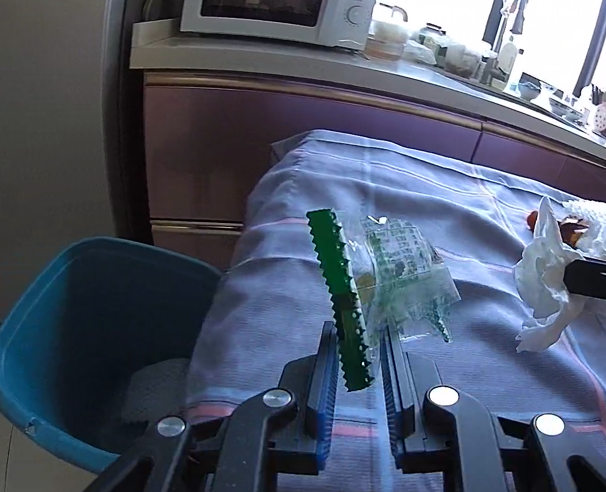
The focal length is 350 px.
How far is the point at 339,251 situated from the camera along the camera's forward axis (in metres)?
0.115

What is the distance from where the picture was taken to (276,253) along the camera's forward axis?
0.240m

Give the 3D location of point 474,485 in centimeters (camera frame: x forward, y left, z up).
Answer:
(4.8, -3.0, -4.5)

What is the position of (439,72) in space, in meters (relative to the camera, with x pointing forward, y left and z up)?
(0.988, -0.434, 0.578)

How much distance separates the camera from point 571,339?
0.690ft

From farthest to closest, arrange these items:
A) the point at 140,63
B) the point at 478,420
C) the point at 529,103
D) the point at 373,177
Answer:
1. the point at 529,103
2. the point at 140,63
3. the point at 373,177
4. the point at 478,420

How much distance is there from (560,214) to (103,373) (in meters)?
0.633

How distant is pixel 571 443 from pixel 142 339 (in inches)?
15.21

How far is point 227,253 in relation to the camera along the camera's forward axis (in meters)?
0.803

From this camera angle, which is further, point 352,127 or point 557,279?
point 352,127

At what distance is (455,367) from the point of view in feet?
0.608

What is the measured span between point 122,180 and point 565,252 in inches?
27.98

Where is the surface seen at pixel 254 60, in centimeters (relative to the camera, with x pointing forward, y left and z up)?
(55.6, 9.6, 32.6)

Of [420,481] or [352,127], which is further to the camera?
[352,127]

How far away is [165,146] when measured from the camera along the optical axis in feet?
2.074

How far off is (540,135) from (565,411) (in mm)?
798

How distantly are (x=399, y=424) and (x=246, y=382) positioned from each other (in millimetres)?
105

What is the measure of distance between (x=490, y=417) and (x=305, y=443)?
0.142 feet

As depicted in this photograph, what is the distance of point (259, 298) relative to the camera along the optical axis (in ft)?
0.676

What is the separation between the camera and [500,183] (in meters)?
0.431

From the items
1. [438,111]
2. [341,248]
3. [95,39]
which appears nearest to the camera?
[341,248]

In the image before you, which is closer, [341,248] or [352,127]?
[341,248]

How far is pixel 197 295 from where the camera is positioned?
31.1 cm
